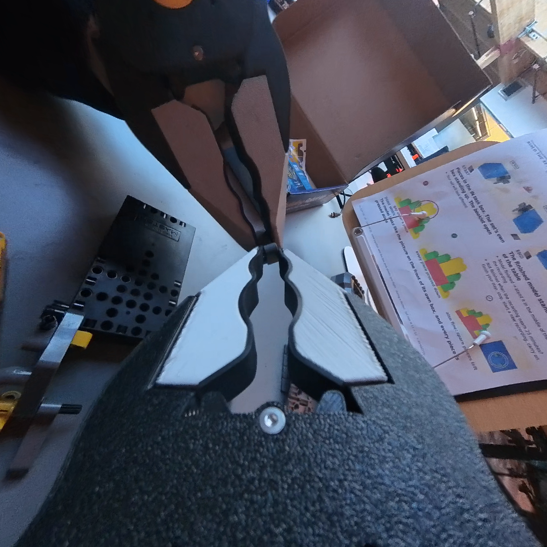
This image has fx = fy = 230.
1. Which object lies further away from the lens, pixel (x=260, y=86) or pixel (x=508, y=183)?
pixel (x=508, y=183)
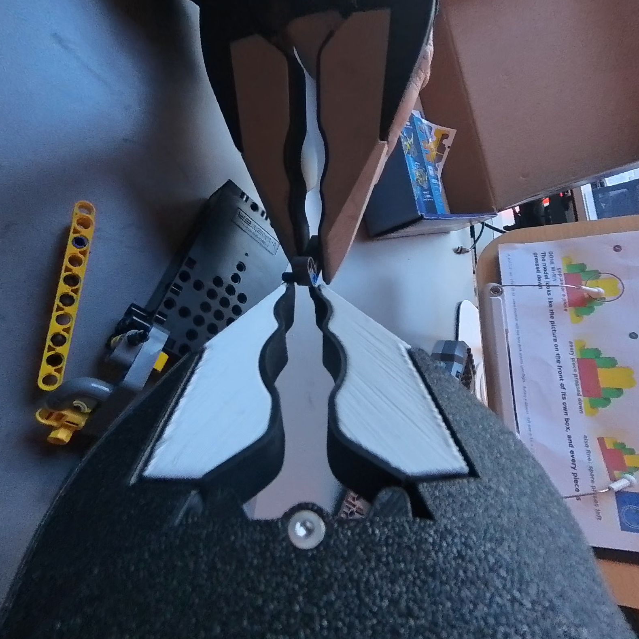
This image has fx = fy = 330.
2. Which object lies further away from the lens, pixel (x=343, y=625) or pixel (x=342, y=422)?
pixel (x=342, y=422)
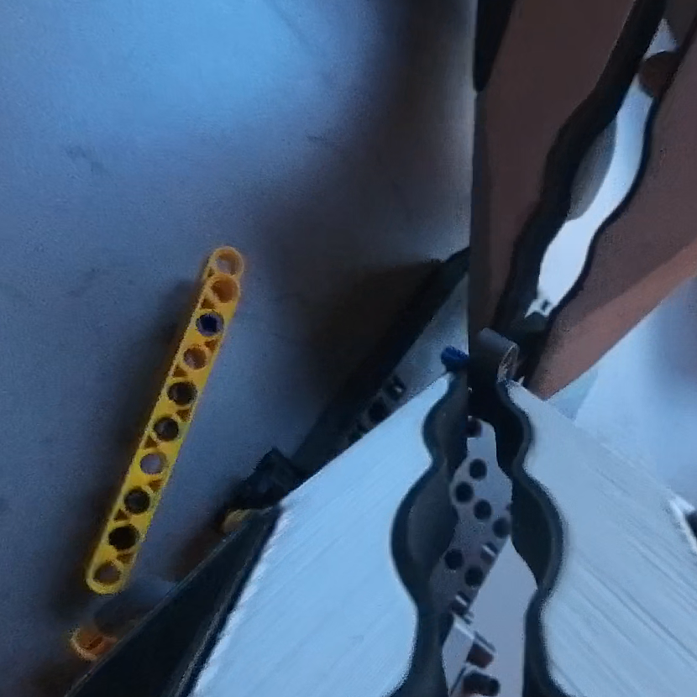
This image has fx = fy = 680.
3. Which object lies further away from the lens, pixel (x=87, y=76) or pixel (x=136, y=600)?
pixel (x=87, y=76)
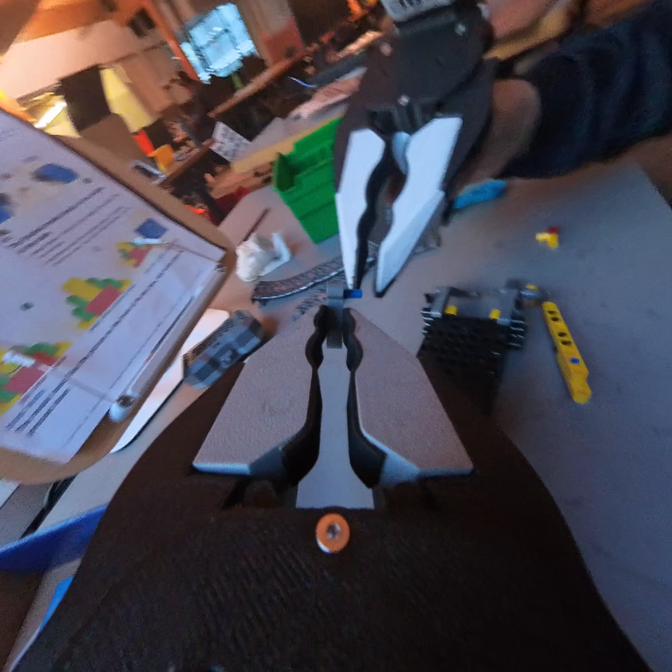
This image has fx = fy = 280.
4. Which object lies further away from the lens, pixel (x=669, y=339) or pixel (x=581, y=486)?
pixel (x=669, y=339)
